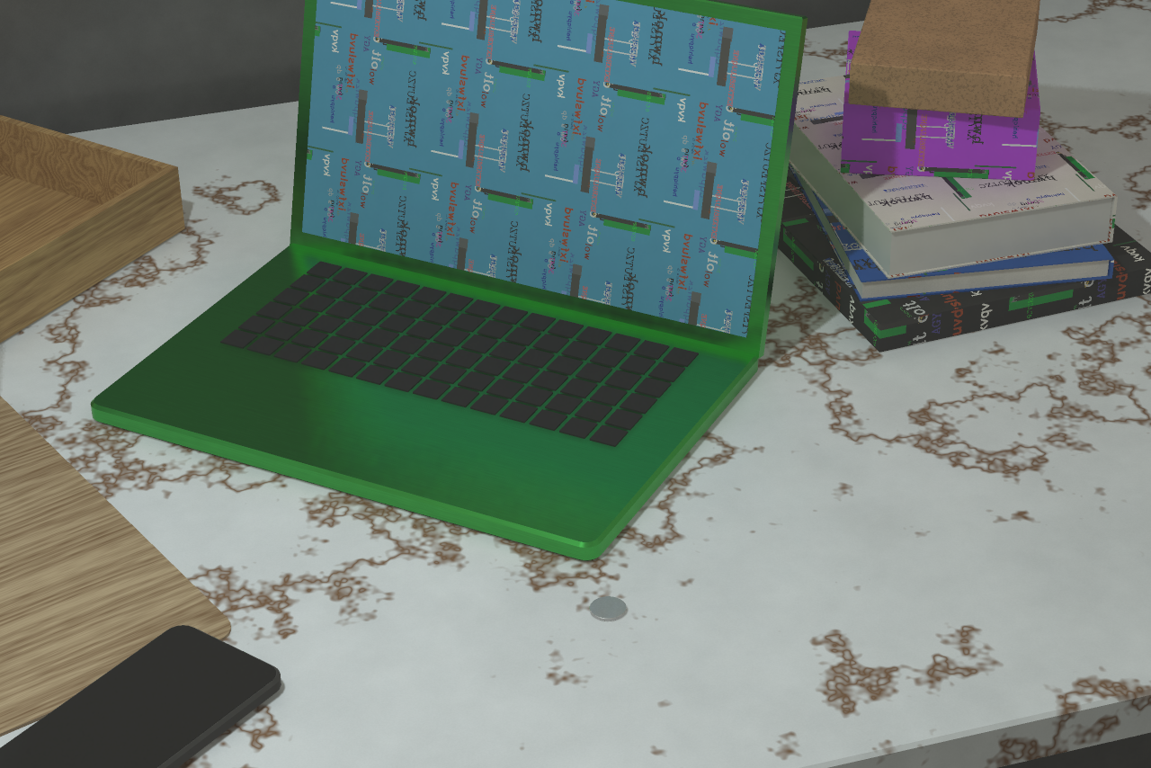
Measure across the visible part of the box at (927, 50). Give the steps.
Actual size ≈ 10.6 cm
Endpoints: (856, 45), (1032, 59)
Apparent size = sqrt((1032 - 856)^2 + (59 - 45)^2) = 177 px
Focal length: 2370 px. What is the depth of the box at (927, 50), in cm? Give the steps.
Distance = focal length * actual size / apparent size = 2370 * 10.6 / 177 = 141.9 cm
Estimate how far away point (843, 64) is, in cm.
177.5
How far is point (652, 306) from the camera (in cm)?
141.5
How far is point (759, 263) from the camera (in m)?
1.38
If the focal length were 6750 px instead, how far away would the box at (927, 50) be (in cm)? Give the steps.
Distance = focal length * actual size / apparent size = 6750 * 10.6 / 177 = 404.2 cm
